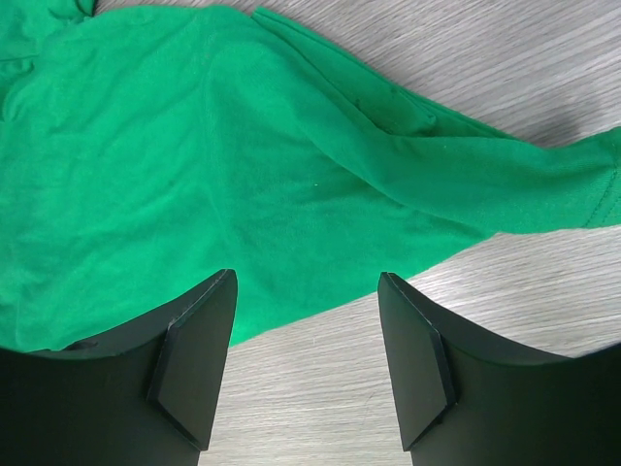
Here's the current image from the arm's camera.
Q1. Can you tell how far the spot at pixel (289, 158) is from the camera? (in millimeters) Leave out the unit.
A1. 237

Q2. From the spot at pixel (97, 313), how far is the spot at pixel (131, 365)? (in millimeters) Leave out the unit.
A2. 346

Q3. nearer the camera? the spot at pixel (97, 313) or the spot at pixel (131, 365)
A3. spot at pixel (131, 365)

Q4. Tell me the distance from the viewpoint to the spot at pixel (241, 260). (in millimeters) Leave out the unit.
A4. 266

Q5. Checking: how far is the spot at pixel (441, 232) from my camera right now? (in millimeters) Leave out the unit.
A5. 219

